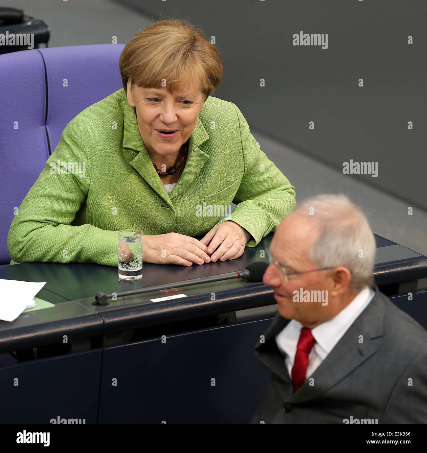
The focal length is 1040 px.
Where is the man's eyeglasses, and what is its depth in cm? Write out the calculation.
Position in the image: (292, 273)
Edges: (268, 262), (333, 268)
Size in pixels = sqrt((333 - 268)^2 + (268 - 262)^2) = 65 px
Real size: about 11.3 cm
Depth = focal length * real size / size in pixels = 1040 * 11.3 / 65 = 180.8 cm
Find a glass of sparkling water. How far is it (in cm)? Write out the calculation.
Position in the image: (130, 254)
Edges: (130, 229), (130, 279)
Size in pixels = 279 - 229 = 50 px
Real size: about 10.7 cm
Depth = focal length * real size / size in pixels = 1040 * 10.7 / 50 = 222.6 cm
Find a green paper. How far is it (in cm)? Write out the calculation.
Position in the image: (39, 305)
Edges: (22, 312), (54, 303)
Size in pixels = sqrt((54 - 22)^2 + (312 - 303)^2) = 33 px
Real size: about 6.5 cm
Depth = focal length * real size / size in pixels = 1040 * 6.5 / 33 = 204.8 cm
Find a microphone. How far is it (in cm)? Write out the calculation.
Position in the image: (245, 274)
Edges: (96, 299), (267, 266)
Size in pixels = sqrt((267 - 96)^2 + (299 - 266)^2) = 174 px
Real size: about 37.1 cm
Depth = focal length * real size / size in pixels = 1040 * 37.1 / 174 = 221.7 cm
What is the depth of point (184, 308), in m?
2.114
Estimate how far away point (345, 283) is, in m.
1.783
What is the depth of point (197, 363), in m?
2.167
